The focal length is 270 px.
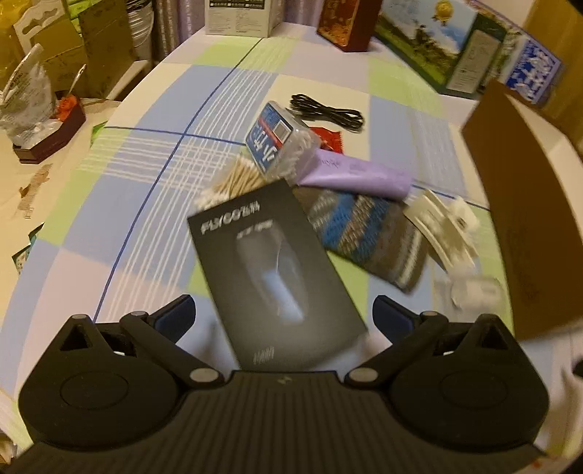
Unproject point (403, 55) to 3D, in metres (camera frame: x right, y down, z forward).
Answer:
(0.261, -0.384, 0.461)

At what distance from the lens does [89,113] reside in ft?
2.255

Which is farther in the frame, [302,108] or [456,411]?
[302,108]

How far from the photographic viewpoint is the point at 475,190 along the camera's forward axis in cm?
30.0

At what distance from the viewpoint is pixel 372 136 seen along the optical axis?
0.317 metres

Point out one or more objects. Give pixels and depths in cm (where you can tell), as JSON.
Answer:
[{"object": "cotton swab pack", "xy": [281, 146], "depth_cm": 21.7}, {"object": "black product box", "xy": [272, 270]}, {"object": "white hair clip", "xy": [443, 226], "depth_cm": 21.6}, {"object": "striped knit pouch", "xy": [368, 233], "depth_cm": 22.5}, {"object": "purple tube", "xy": [359, 175], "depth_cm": 23.5}, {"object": "black cable", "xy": [328, 113]}]

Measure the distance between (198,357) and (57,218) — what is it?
0.693 ft

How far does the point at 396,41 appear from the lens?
461 mm

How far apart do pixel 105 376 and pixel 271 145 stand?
8.25 inches

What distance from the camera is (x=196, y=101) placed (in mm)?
317

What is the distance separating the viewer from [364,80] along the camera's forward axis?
39.0 cm

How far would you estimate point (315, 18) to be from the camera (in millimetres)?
1053

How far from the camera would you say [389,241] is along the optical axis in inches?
8.87

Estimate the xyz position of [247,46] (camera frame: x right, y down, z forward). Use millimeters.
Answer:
(-68, -341, 413)

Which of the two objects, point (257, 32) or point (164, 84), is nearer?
point (164, 84)

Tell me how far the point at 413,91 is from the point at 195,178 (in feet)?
1.318

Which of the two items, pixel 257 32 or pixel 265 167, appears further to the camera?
pixel 257 32

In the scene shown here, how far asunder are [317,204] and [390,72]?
1.270ft
